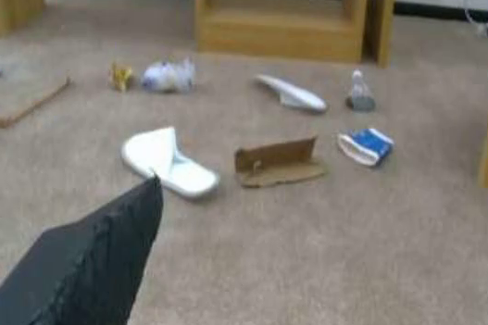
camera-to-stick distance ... 1.072 m.
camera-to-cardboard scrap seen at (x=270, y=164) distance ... 1.023 m.
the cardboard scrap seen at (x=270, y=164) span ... 0.195 m.
